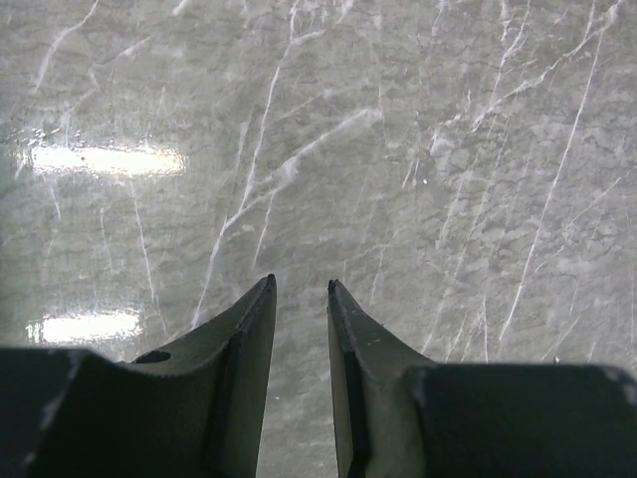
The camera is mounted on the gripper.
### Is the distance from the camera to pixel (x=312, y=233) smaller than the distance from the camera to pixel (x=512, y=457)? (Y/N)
N

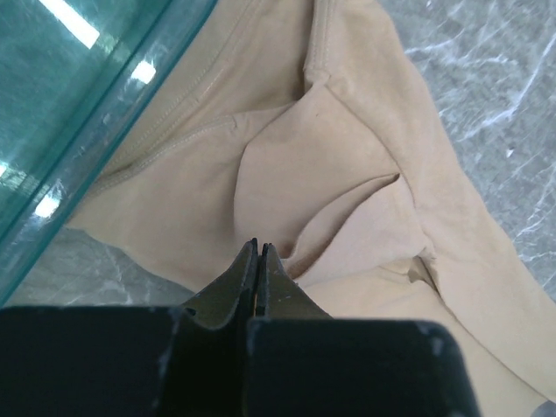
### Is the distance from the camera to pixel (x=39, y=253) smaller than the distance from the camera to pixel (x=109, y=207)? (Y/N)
Y

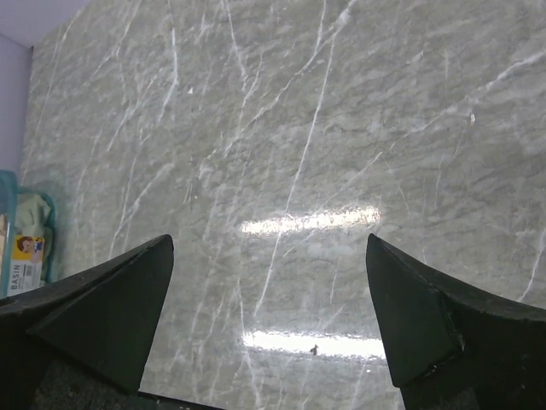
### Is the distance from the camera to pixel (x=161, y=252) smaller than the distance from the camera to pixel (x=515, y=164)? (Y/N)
Y

